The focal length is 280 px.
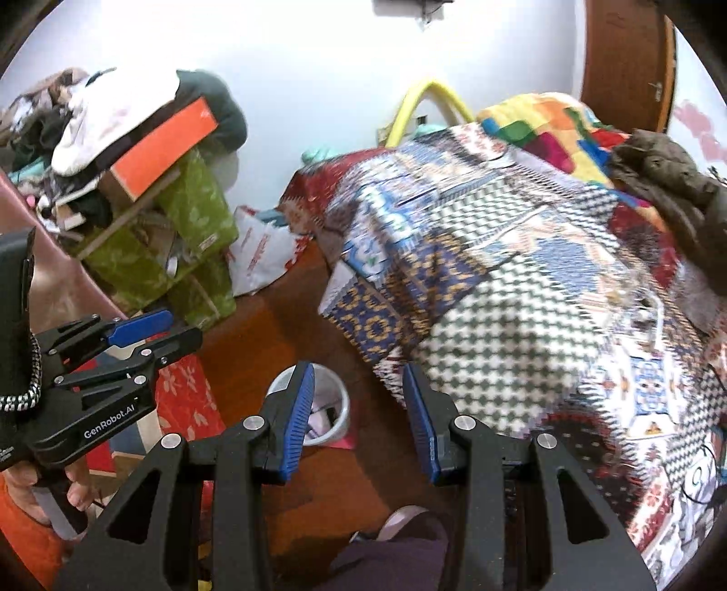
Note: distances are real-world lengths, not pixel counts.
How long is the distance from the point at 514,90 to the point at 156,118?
2028 mm

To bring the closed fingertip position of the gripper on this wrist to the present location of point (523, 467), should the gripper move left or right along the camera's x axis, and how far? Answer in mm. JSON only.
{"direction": "right", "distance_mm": 48}

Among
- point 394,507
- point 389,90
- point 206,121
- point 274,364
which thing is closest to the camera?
point 206,121

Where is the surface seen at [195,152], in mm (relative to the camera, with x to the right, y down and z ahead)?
(-379, -352, 524)

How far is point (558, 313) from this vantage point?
0.298m

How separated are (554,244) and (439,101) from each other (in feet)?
4.098

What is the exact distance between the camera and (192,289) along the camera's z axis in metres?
0.810

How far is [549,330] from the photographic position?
288 millimetres

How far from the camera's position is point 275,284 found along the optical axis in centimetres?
103.5

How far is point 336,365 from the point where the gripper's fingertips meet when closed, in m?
0.706

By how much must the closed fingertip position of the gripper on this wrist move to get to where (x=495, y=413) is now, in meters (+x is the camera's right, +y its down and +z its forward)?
(0.183, 0.112, 0.182)

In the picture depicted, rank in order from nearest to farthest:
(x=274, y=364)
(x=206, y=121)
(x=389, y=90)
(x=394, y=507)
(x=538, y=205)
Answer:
(x=538, y=205), (x=206, y=121), (x=394, y=507), (x=274, y=364), (x=389, y=90)

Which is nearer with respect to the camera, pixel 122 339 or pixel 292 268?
pixel 122 339

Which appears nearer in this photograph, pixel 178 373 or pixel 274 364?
pixel 178 373

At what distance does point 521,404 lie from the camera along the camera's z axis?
0.966 ft

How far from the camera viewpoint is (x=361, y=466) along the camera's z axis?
2.081ft

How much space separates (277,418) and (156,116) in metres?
0.733

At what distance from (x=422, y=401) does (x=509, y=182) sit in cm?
55.3

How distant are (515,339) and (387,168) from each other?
14.10 inches

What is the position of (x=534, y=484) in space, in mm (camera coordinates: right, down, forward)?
(49, 50, 52)

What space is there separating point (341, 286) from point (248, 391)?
0.552m

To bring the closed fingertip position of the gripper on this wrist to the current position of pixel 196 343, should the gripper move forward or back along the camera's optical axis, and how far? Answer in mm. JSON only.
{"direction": "forward", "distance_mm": 37}

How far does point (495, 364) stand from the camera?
326mm

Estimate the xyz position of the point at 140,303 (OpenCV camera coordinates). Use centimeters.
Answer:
(-61.5, 0.9, 63.6)

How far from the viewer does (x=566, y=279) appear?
32.6 cm

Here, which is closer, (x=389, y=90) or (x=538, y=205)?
(x=538, y=205)

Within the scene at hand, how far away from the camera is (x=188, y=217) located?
0.585 meters
